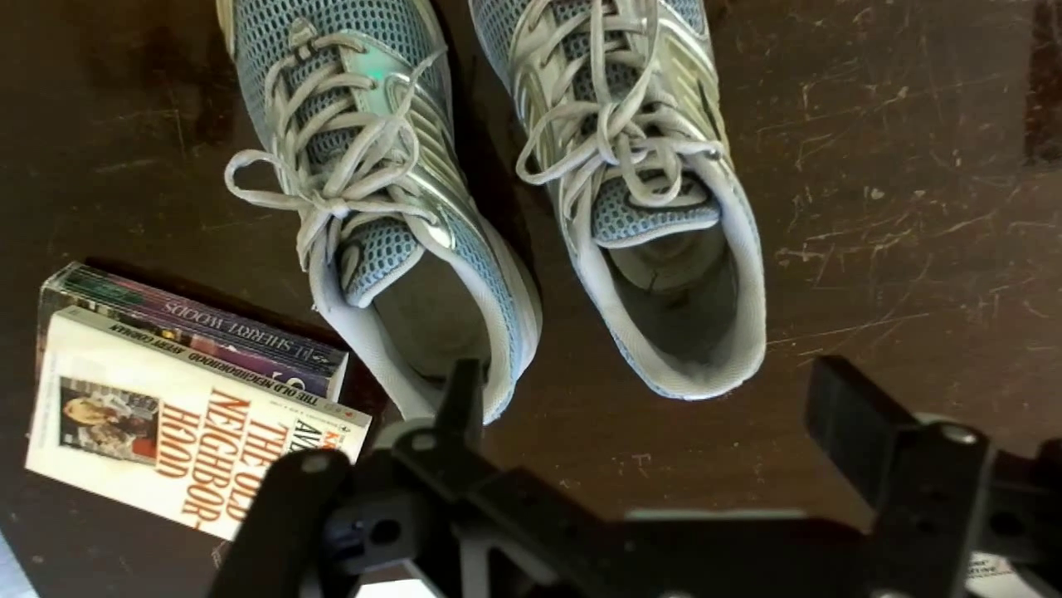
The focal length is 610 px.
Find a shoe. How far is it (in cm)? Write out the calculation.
Location: (602, 65)
Edges: (554, 207), (732, 164)
Apparent span = sqrt((732 - 554)**2 + (207 - 164)**2) = 183 px
True span ~ 6.7 cm
Distance = focal length * true span / apparent span = 610 * 6.7 / 183 = 22.3 cm
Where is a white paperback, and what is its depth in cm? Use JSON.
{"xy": [163, 428], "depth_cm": 34.7}
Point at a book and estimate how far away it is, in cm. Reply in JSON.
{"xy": [296, 360], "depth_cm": 35.5}
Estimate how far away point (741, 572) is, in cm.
8.5
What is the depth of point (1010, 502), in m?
0.112
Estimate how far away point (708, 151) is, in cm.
21.9
